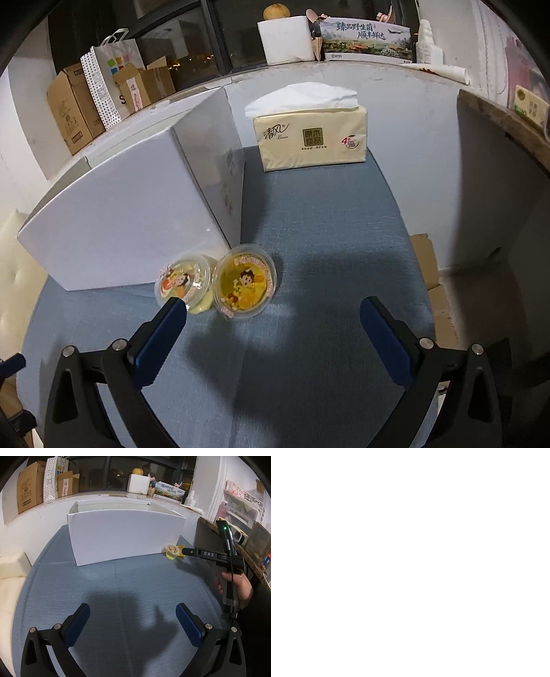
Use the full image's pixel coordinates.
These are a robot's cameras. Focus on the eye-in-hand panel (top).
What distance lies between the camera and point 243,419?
92 millimetres

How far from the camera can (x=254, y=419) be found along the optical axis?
0.09 m

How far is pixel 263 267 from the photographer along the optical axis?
0.452 feet

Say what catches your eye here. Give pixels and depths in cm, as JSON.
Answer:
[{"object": "white box", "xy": [131, 214], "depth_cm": 11.5}]

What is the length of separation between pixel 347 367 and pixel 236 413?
0.244ft

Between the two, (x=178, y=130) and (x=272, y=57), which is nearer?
(x=178, y=130)

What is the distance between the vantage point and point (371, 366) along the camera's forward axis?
0.331ft

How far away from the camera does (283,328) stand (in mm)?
131

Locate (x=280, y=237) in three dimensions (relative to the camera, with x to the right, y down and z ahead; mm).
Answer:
(8, -1, 185)

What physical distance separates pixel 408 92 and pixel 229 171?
373 millimetres

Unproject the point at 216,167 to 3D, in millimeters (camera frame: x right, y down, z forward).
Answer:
(-42, -54, 151)

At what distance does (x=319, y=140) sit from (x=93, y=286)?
0.32 m

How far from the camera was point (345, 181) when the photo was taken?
0.22 meters

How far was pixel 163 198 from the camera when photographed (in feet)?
0.36

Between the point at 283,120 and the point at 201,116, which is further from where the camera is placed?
the point at 283,120

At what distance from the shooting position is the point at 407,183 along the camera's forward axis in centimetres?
41.3

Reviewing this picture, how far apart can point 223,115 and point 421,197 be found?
498 millimetres
